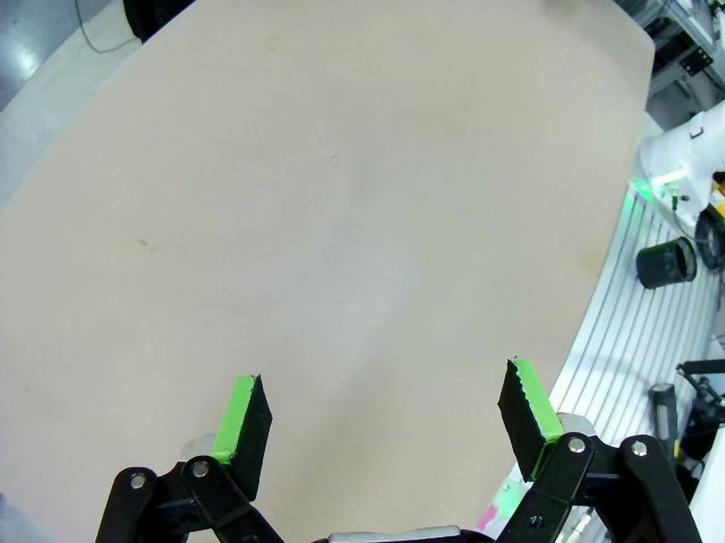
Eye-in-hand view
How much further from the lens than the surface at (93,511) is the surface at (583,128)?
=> 7.9 in.
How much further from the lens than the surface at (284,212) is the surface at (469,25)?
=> 3.8 in.
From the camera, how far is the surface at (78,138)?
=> 13.8 in.
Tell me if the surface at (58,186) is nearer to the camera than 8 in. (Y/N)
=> N.
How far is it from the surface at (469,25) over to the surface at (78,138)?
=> 20.2 in.
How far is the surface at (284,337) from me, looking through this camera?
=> 14.4 in.
